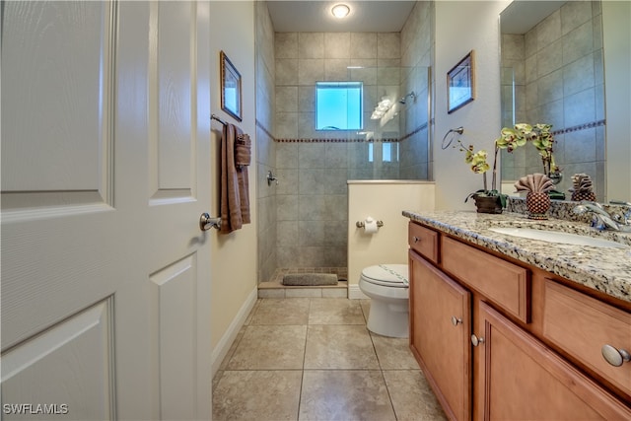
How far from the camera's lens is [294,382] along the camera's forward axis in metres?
1.36

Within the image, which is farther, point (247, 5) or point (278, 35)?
point (278, 35)

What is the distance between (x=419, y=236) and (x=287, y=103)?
247cm

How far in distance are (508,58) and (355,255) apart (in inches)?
68.6

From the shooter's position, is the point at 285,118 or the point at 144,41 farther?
the point at 285,118

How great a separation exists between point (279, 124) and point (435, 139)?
5.75 ft

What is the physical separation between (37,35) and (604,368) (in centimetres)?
102

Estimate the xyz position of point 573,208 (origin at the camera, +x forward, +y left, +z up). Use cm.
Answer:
(104, -103, 1)

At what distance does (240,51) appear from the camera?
1893 mm

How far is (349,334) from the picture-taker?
1810mm

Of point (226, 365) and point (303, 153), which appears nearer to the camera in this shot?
point (226, 365)

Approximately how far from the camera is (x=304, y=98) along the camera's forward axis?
3125 millimetres

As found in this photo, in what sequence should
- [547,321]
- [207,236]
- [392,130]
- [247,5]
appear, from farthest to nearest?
[392,130], [247,5], [207,236], [547,321]

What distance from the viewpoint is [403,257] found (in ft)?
7.86

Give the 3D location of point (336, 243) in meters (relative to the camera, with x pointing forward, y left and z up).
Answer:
(3.20, -0.26, -0.40)

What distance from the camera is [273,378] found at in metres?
1.39

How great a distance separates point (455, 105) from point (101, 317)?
237 centimetres

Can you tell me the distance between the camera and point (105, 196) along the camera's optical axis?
0.47 meters

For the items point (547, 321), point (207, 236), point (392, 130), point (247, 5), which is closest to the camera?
point (547, 321)

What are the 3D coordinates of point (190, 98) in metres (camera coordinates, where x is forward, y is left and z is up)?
(0.80, 0.38, 0.34)

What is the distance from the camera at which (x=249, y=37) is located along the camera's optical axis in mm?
2154

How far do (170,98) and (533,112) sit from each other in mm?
1625

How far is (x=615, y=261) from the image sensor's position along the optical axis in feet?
1.66
